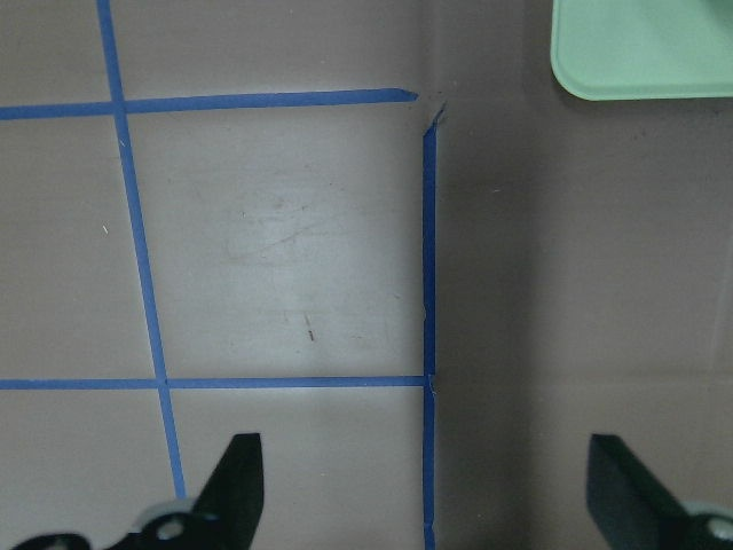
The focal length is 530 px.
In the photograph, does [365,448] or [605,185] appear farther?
[365,448]

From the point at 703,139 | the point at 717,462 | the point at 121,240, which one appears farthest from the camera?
the point at 717,462

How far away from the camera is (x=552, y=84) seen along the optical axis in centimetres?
39.7

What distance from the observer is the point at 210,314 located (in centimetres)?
45.9

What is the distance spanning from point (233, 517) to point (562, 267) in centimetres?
37.2

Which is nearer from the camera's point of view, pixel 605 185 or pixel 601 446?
pixel 601 446

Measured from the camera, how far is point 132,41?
0.400 meters

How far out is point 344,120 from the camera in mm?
409

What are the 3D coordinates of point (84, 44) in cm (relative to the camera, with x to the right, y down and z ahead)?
(-21.7, -17.7, 40.3)

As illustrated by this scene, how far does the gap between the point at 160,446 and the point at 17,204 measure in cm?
24.7

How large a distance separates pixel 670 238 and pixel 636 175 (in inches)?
2.35

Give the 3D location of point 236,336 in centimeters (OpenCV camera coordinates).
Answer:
(-11.6, 5.2, 46.3)

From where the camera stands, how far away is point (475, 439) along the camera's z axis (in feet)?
1.580

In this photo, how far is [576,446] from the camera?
479mm

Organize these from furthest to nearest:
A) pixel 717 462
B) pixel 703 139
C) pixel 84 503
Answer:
pixel 84 503 > pixel 717 462 > pixel 703 139

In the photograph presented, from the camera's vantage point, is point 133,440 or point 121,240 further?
point 133,440

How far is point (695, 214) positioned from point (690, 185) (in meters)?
0.025

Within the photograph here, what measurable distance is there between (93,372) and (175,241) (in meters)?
0.152

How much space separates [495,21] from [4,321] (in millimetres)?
480

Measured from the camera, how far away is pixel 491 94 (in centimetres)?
40.0

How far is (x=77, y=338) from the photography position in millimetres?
471

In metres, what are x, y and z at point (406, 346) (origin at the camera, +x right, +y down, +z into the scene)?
(0.031, 0.060, 0.459)

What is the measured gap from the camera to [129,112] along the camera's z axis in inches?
16.33
